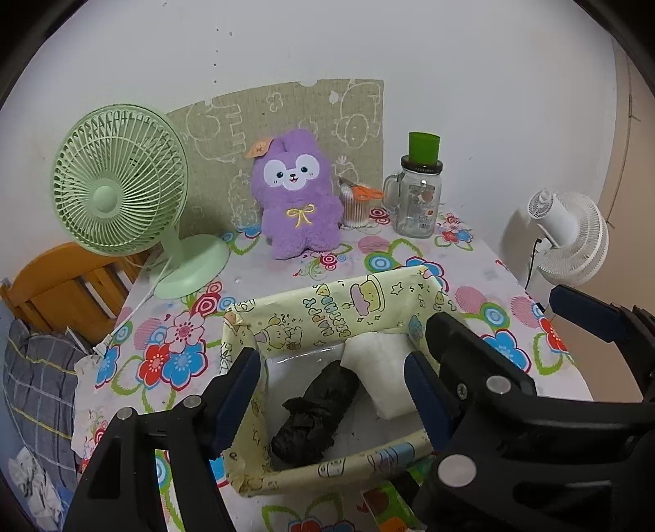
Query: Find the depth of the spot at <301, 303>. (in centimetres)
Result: 22.3cm, roughly.
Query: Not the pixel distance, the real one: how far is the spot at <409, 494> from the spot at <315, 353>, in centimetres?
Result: Roughly 17.6cm in a straight line.
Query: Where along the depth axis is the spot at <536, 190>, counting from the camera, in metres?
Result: Close to 0.553m.
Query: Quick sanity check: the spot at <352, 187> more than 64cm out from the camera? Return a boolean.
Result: False
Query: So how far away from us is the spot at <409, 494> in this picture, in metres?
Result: The spot at <409, 494> sits about 0.145m away.
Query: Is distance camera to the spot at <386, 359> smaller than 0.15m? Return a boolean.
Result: False
